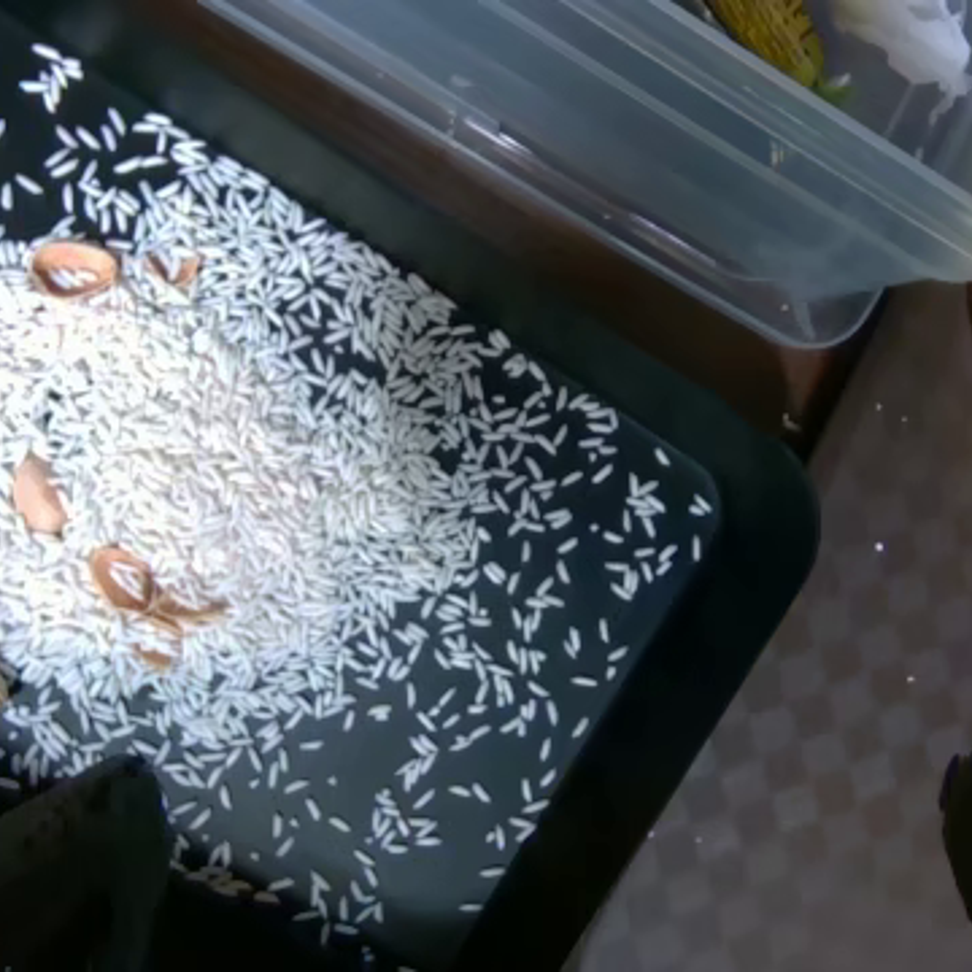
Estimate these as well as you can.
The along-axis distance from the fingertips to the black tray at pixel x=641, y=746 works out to 11.0 centimeters.
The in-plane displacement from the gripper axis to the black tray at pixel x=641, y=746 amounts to 2.5 centimeters right and 9.3 centimeters down.
